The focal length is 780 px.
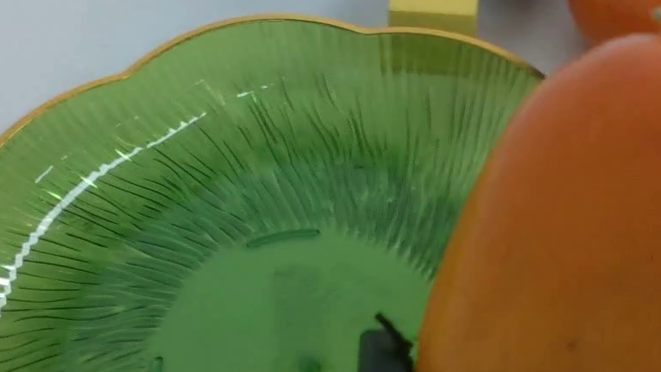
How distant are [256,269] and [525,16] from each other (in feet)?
0.55

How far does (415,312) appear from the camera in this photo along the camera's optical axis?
0.29m

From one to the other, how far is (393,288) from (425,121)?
0.07 meters

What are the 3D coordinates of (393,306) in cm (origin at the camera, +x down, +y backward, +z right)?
(4.6, -29.5, 2.4)

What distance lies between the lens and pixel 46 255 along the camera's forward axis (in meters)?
0.28

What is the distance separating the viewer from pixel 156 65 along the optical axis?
295 mm

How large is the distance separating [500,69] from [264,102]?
97 millimetres

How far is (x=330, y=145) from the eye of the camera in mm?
322

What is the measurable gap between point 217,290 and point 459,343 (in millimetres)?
213

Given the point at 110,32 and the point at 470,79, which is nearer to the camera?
the point at 470,79

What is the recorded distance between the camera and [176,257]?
304 mm

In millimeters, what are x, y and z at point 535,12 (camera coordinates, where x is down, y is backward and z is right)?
(-78, -355, 92)

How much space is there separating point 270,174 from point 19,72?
0.15 metres

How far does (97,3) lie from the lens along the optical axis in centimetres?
41.0

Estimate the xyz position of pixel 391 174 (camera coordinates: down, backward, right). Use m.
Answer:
(-0.005, -0.319, 0.025)

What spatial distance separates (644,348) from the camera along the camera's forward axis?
0.264ft

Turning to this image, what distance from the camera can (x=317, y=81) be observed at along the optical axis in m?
0.32

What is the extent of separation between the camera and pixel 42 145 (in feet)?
0.93

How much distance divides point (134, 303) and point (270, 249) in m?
0.06
